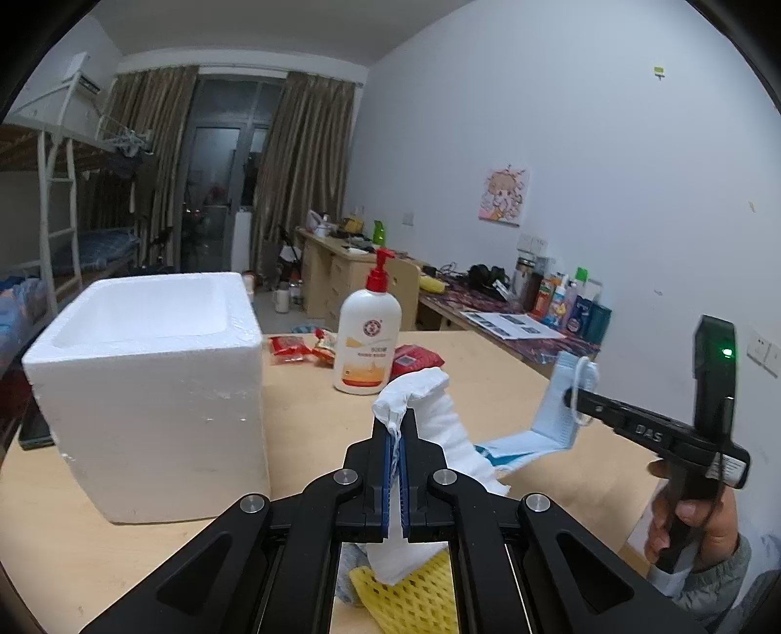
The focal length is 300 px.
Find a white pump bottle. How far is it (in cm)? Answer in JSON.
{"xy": [366, 346], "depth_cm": 38.3}
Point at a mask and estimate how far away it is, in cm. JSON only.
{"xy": [562, 405], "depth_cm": 23.3}
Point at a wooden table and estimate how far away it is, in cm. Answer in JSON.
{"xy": [303, 420], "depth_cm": 34.1}
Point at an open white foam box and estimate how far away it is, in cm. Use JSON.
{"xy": [147, 390], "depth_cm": 12.6}
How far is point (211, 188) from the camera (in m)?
2.767
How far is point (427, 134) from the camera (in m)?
1.873
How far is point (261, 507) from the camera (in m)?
0.065
